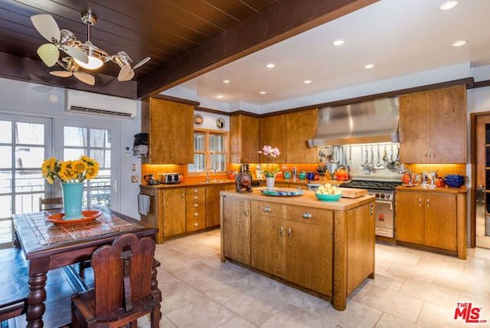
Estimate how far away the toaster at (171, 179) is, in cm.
472.3
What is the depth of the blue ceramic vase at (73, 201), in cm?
222.3
